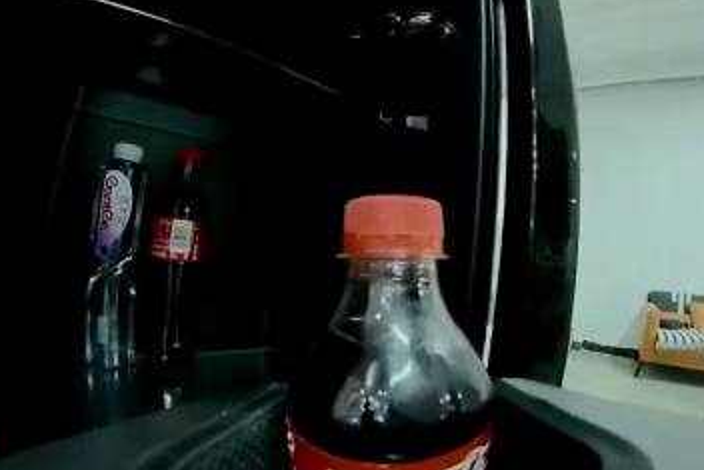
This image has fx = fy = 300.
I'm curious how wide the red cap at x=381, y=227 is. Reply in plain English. 16 millimetres, roughly.
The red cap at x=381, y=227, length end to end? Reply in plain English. It measures roughly 27 millimetres.
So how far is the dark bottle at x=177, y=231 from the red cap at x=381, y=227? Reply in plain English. 304 millimetres
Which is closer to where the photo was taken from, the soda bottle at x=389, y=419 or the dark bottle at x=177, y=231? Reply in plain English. Should be the soda bottle.
